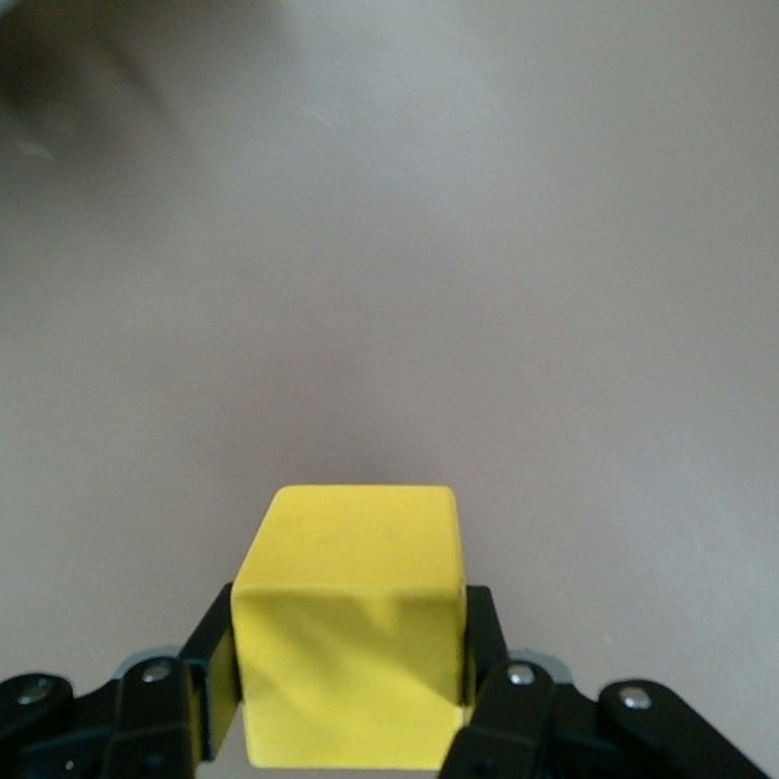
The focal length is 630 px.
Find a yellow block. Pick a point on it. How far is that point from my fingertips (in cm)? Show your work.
Where the fingertips would meet: at (360, 620), depth ≈ 16.4 cm
Yellow block: at (349, 593), depth ≈ 12.7 cm
Ahead = object depth - fingertip depth = 12.7 - 16.4 = -3.7 cm
Right of the fingertips ≈ 0.0 cm
Down from the fingertips ≈ -1.9 cm
Total distance = √(ahead² + right² + down²) = √((-3.7)² + 0.0² + (-1.9)²) = 4.2 cm
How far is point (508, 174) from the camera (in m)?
0.385
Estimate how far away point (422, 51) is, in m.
0.369
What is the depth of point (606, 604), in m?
0.449
